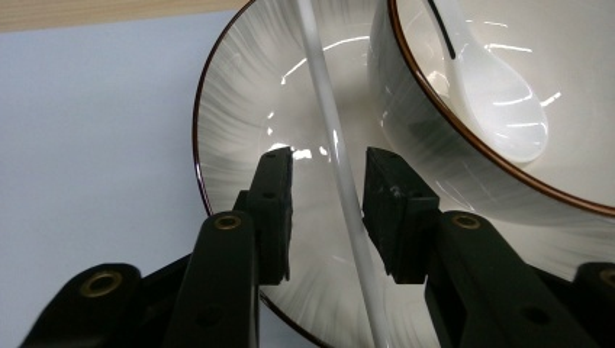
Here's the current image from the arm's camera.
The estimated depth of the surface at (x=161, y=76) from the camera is 15cm.
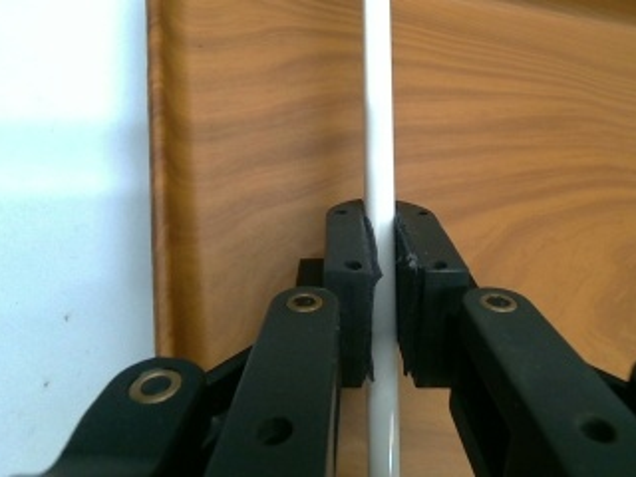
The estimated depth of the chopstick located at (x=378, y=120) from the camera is 10cm.
